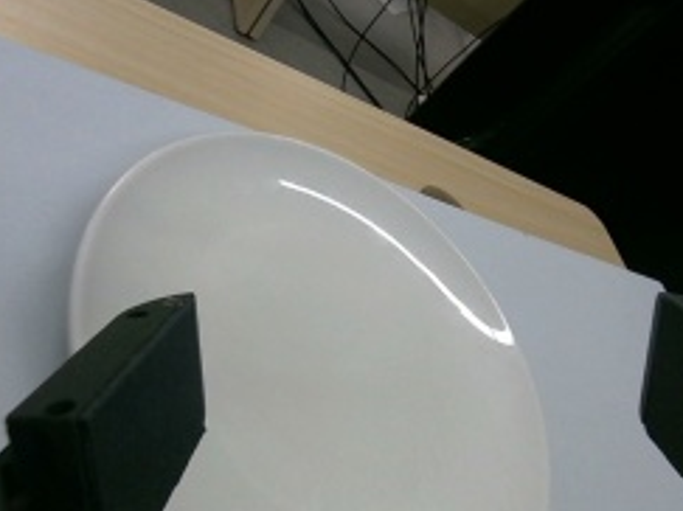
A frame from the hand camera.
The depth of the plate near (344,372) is 24.0 cm.
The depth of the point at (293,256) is 26.0 cm.
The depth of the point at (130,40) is 32.0 cm.
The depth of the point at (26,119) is 22.1 cm.
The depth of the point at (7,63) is 23.0 cm.
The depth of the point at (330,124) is 38.5 cm.
